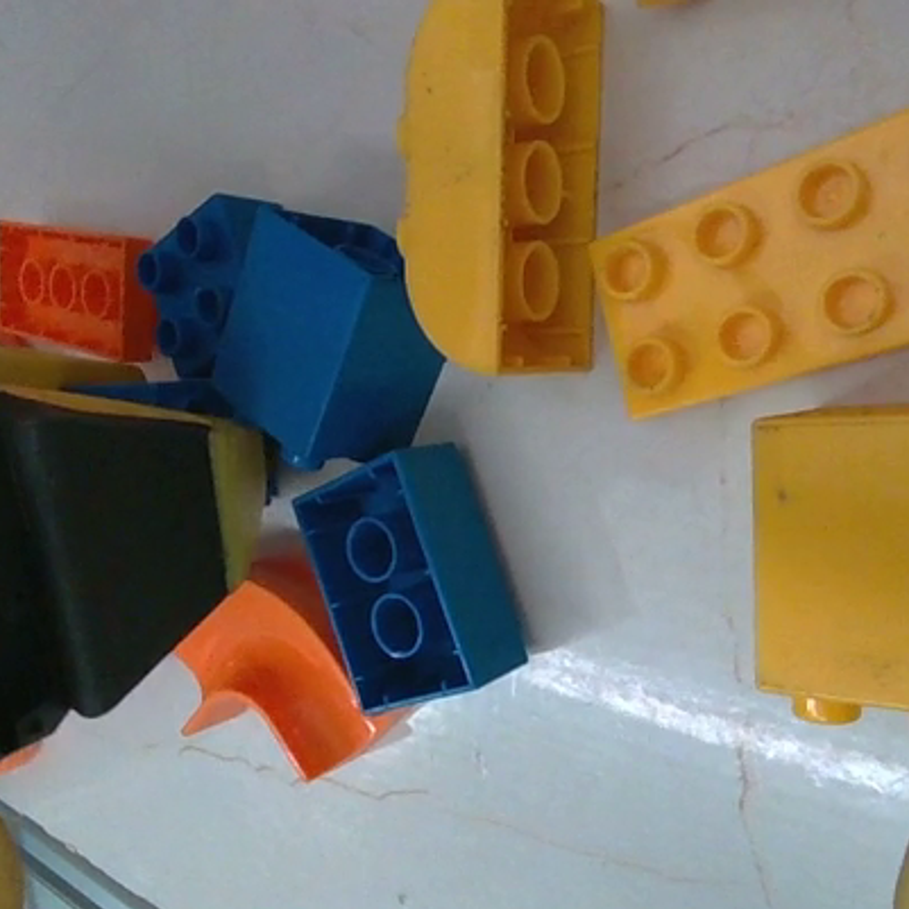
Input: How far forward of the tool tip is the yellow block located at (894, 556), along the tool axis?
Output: That'd be 3.0 centimetres.
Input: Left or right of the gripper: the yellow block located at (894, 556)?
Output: Right for the yellow block located at (894, 556).
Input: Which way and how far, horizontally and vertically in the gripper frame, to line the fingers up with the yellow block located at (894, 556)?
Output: The gripper should go 5.4 centimetres to the right and 2.1 centimetres up.
